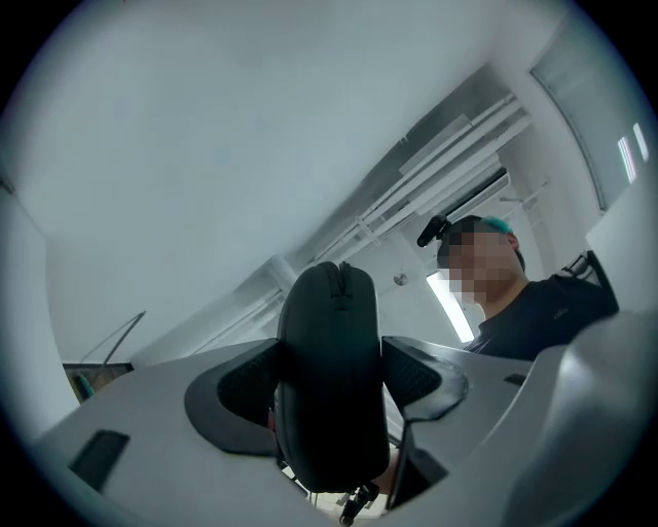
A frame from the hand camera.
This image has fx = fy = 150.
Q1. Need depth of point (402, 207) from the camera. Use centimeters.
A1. Around 160.5 cm.

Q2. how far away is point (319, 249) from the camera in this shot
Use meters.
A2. Around 2.660 m.

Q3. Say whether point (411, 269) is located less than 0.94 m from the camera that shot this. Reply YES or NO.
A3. NO.

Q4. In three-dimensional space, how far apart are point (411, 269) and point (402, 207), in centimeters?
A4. Around 104.4 cm.

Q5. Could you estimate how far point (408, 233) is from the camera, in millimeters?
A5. Around 2066 mm.

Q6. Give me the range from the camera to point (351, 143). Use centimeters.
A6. Around 78.6 cm.

